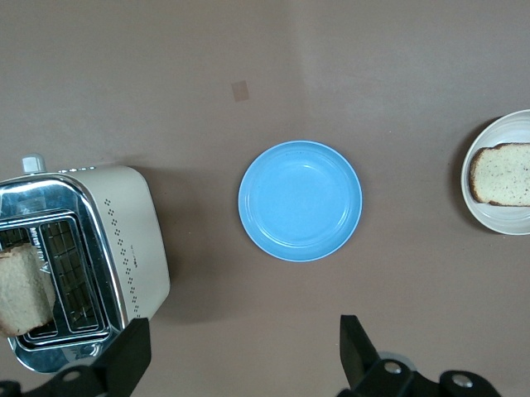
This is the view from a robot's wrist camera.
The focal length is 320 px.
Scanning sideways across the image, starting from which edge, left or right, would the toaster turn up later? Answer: right
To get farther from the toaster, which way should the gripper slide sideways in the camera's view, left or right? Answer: right
